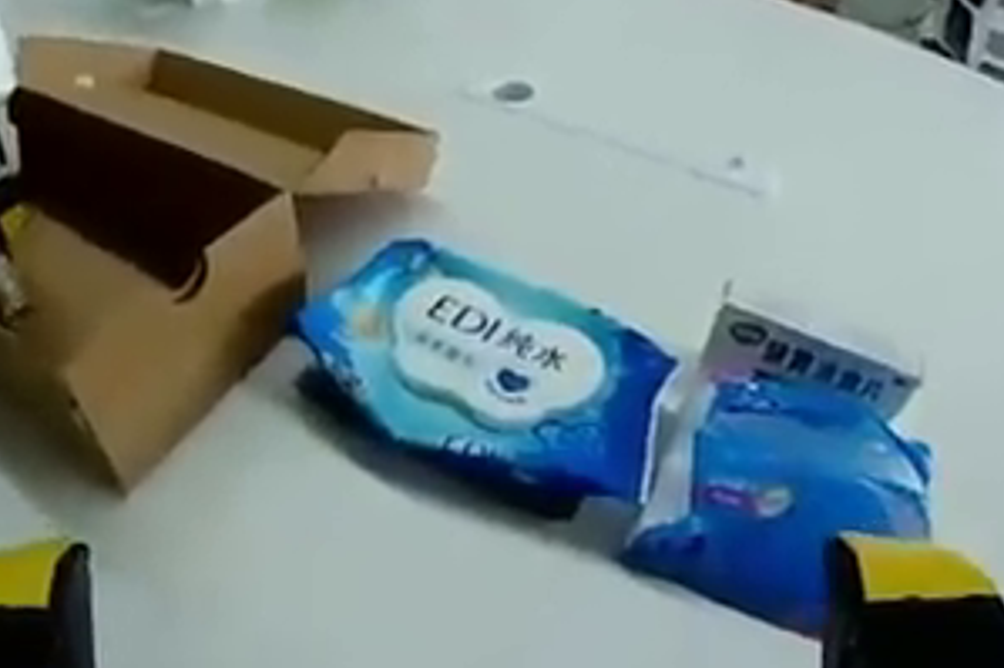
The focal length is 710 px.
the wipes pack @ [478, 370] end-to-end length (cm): 17.6
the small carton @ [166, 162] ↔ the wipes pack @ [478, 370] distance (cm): 22.2
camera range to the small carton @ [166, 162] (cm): 39.6
